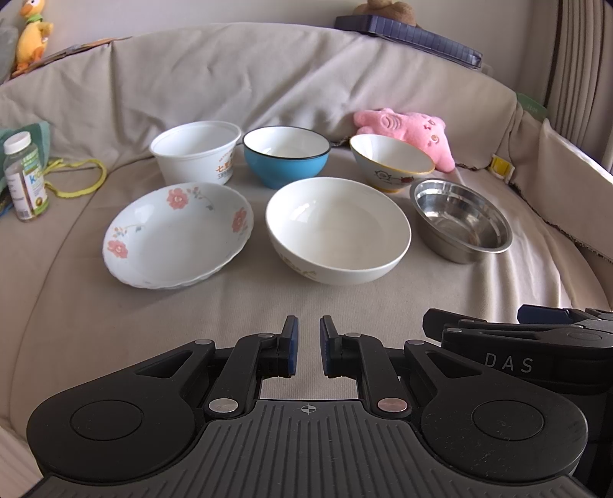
how about point <520, 213>, is it farther than 30 cm from the camera
Answer yes or no.
=> yes
how about point <245, 89>, is it farther than 80 cm from the camera
Answer yes or no.
=> no
how about point <261, 9>, is it farther than 100 cm from the camera
Answer yes or no.
=> no
how about point <404, 56>, is it farther than 100 cm from the camera
Answer yes or no.
=> no
